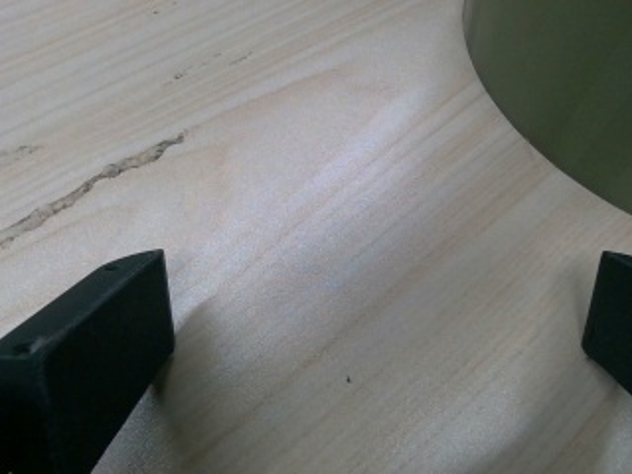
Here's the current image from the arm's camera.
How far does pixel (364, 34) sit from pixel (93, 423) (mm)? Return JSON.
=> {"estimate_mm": 131}
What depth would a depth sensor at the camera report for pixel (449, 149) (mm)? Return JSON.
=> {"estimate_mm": 119}
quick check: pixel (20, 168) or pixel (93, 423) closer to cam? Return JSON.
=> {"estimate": "pixel (93, 423)"}
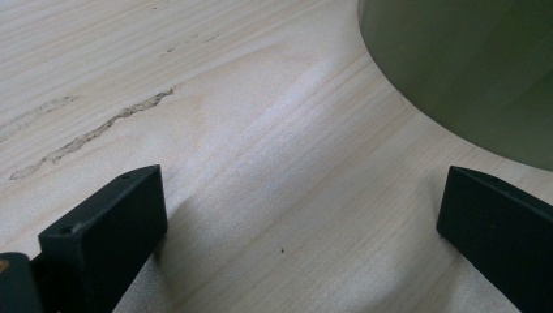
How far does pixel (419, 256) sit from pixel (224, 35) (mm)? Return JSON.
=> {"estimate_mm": 125}
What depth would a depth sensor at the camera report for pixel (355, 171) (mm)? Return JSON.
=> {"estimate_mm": 105}
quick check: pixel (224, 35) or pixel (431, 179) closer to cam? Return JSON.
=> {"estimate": "pixel (431, 179)"}
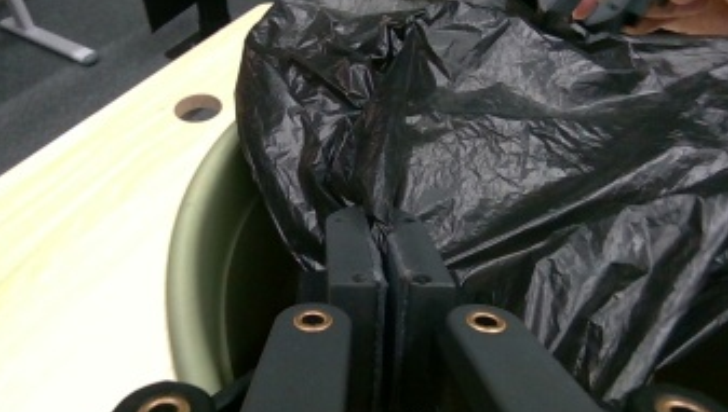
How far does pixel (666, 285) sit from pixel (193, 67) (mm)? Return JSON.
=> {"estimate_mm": 525}
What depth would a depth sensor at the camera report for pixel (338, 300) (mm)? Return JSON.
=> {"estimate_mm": 79}
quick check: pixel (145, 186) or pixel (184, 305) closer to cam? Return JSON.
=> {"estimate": "pixel (184, 305)"}
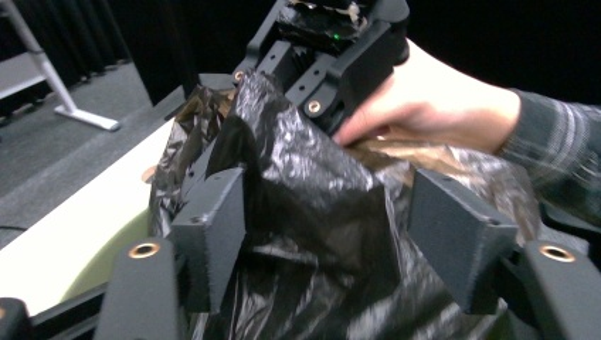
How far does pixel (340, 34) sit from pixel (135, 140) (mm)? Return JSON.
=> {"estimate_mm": 1703}
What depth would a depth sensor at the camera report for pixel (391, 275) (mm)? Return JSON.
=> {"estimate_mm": 106}
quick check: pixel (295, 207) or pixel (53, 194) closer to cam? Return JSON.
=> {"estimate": "pixel (295, 207)"}
